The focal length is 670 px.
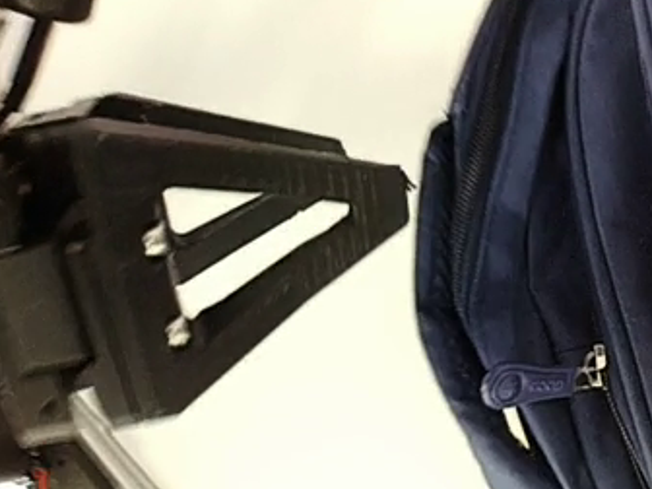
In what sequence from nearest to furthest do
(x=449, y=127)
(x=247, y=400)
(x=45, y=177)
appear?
(x=45, y=177)
(x=449, y=127)
(x=247, y=400)

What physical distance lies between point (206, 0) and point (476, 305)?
0.838 feet

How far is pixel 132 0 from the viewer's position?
407 millimetres

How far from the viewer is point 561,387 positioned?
6.98 inches

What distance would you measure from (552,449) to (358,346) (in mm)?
125

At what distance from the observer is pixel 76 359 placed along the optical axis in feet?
0.44

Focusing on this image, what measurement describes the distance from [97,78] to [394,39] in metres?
0.23

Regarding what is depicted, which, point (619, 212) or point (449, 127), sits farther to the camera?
point (449, 127)

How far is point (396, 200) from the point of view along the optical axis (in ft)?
0.55

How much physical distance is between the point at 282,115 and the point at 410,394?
0.482 ft

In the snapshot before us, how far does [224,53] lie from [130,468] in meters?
0.25

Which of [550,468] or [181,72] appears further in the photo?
[181,72]

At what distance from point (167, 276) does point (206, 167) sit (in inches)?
0.96

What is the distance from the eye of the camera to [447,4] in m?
0.27

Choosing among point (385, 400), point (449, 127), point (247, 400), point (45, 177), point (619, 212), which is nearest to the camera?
point (45, 177)

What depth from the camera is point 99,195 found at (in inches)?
4.95

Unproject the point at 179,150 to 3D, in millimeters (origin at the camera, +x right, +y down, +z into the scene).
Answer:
(-30, -19, 134)

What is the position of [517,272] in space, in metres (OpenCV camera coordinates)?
(0.058, 0.009, 0.200)

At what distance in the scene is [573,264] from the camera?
7.68 inches

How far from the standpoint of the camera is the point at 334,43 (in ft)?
1.00

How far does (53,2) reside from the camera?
0.14m

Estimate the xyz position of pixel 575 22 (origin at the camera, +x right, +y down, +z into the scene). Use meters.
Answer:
(0.080, -0.070, 0.195)
